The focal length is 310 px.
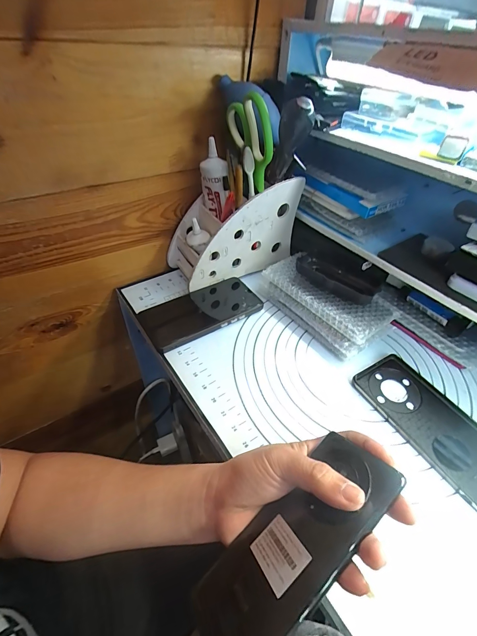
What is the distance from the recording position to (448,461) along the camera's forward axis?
0.301 meters

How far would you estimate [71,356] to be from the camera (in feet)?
1.623

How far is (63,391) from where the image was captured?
526mm

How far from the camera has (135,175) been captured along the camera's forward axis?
0.375m

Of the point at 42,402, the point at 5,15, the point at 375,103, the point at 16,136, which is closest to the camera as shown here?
the point at 5,15

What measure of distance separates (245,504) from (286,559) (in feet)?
0.145

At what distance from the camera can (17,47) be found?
0.265 m

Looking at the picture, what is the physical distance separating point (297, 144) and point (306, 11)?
176 millimetres

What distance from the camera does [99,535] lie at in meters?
0.267

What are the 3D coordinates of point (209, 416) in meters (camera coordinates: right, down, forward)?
(-0.031, 0.104, 0.328)

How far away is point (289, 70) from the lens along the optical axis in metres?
0.392

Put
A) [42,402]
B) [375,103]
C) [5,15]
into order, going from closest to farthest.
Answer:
[5,15]
[375,103]
[42,402]

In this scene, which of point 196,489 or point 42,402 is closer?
point 196,489

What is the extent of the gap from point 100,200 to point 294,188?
252mm

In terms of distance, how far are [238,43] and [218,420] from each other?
42.4cm

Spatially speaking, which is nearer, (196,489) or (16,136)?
(196,489)

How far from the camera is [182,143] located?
0.385 metres

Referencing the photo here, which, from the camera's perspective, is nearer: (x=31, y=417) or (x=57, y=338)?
(x=57, y=338)

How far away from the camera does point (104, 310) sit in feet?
1.567

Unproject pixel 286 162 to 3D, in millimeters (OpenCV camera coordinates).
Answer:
(59, -192, 382)

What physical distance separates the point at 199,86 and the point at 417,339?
41.5 cm

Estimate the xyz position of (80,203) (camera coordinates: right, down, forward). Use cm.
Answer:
(-18.5, -13.5, 36.3)

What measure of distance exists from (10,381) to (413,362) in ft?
1.834
